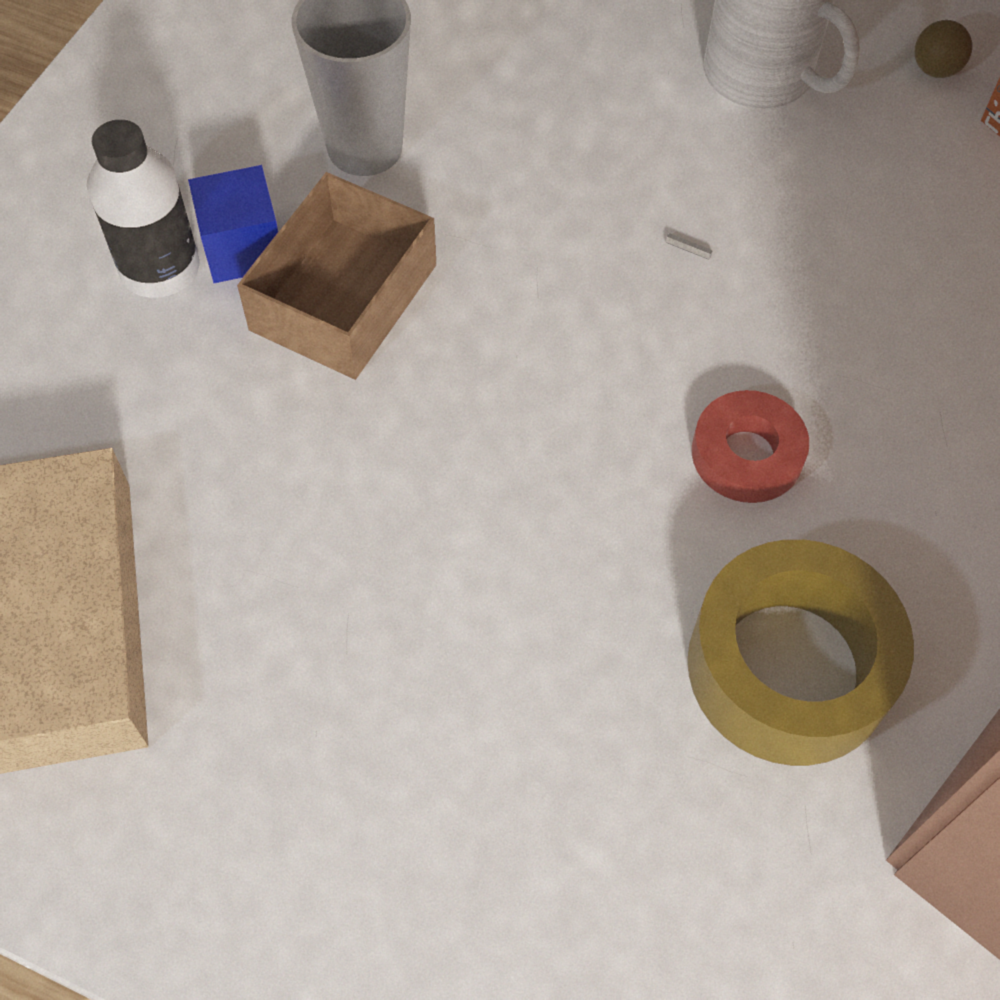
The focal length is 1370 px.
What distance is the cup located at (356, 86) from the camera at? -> 0.859 meters
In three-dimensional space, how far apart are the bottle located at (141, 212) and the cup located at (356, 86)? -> 0.157 meters
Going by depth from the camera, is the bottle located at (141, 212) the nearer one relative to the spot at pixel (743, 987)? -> no
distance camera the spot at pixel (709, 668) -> 0.721 meters
